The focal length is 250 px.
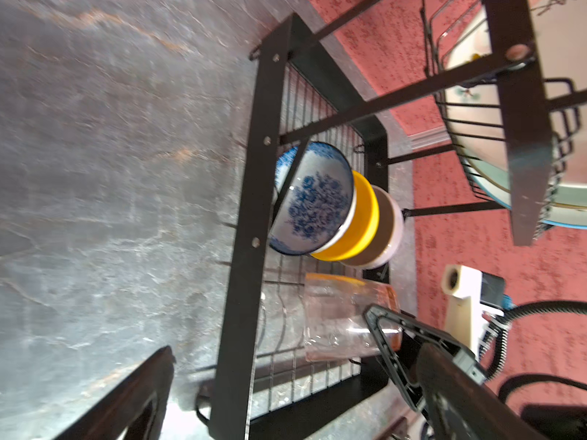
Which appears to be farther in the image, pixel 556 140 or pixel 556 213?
pixel 556 213

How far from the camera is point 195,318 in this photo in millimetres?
235

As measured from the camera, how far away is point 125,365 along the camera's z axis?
0.19m

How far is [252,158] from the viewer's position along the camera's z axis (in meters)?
0.25

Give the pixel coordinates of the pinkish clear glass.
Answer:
[339,320]

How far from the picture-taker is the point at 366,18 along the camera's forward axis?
1.602 feet

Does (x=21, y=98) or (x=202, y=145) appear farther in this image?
(x=202, y=145)

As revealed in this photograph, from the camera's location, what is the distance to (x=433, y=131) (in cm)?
82.4

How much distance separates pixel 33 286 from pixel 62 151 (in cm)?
8.6

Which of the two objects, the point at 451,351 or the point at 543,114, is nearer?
the point at 543,114

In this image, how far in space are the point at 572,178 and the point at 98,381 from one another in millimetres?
349

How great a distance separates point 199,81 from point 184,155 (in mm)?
80

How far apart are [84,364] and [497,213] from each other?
2.928 ft

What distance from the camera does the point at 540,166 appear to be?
0.400 ft

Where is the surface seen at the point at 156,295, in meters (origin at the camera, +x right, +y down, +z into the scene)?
(-0.116, 0.060, 0.212)

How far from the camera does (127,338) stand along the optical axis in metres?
0.19

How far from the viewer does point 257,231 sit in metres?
0.22

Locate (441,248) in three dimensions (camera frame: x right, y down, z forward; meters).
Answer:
(0.462, 0.083, 0.769)
